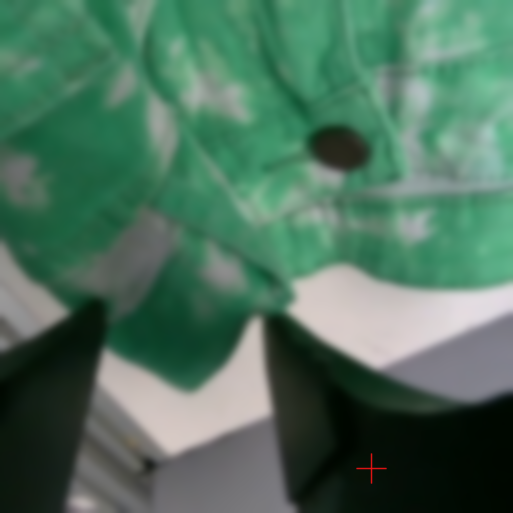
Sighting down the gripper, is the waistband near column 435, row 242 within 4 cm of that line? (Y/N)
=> N.
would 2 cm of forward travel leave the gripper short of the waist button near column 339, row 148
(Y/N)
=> Y.
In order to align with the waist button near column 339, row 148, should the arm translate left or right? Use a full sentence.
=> To bring the tool in line with the waist button near column 339, row 148, nudge it right.
